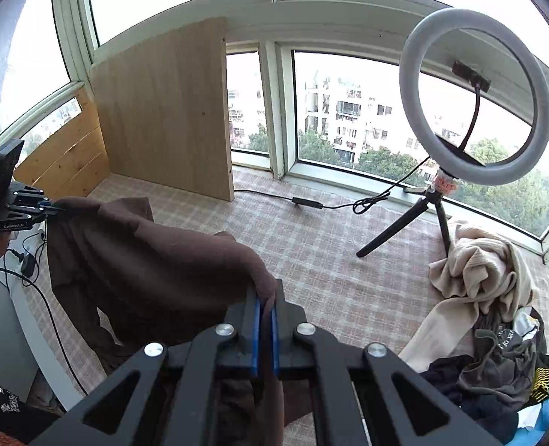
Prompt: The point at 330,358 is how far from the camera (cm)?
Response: 6.1

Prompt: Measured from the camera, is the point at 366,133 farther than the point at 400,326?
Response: Yes

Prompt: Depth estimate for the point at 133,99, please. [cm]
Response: 46.0

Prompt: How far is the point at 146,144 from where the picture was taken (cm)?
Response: 54.3

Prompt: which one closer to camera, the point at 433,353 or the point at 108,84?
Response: point at 433,353

